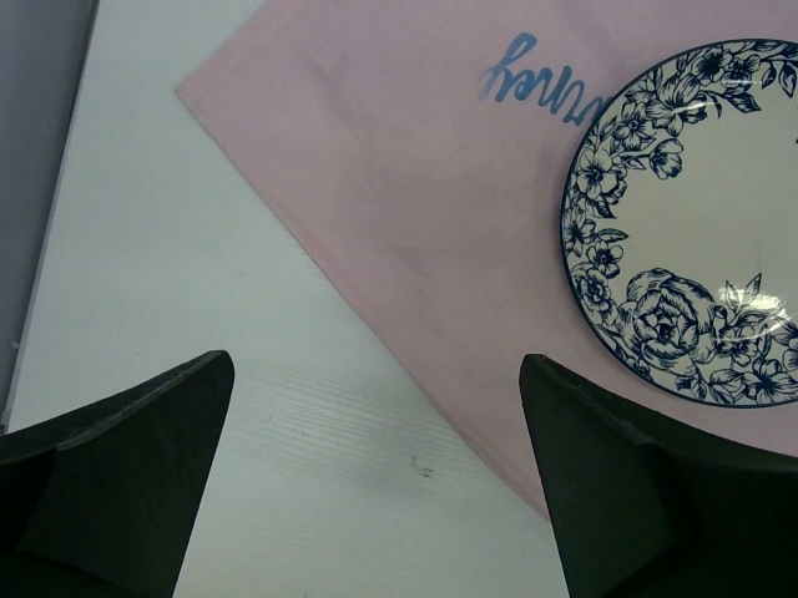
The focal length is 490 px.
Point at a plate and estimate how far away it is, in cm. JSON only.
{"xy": [680, 223], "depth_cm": 30.0}
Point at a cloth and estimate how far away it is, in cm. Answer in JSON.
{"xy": [372, 118], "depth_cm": 31.1}
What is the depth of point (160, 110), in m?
0.321
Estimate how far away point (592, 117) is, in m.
0.303
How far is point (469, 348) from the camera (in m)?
0.311
